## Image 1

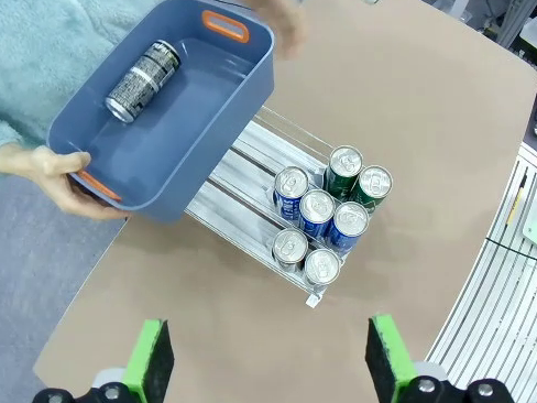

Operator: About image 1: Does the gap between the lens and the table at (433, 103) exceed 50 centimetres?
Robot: Yep.
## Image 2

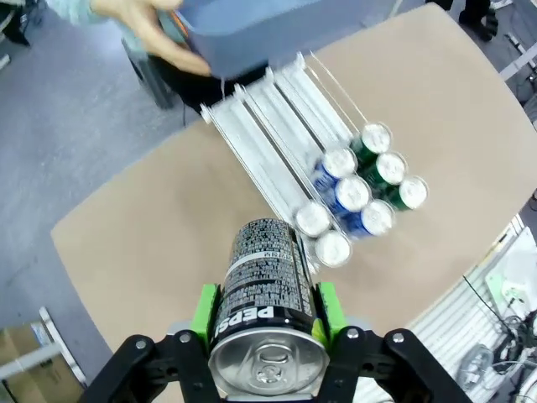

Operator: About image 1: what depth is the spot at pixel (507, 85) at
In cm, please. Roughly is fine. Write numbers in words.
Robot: Seventy-nine centimetres.
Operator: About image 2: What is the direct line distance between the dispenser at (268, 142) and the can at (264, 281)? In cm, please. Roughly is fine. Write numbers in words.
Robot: Forty-eight centimetres.
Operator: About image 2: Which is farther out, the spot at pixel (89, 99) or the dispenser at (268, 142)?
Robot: The spot at pixel (89, 99).
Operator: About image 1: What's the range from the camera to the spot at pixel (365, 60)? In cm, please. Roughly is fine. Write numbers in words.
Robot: Eighty-one centimetres.
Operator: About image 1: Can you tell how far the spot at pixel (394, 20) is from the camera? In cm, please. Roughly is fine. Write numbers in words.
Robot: Eighty-four centimetres.
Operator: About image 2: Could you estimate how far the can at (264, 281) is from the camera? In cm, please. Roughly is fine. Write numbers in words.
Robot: Thirteen centimetres.
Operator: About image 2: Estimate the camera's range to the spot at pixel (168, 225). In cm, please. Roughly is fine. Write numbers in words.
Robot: Fifty-six centimetres.
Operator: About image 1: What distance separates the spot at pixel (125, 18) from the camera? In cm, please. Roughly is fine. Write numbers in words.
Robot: Fifty-nine centimetres.
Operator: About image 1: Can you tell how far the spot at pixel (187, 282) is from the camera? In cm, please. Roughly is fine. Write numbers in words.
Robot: Sixty-eight centimetres.
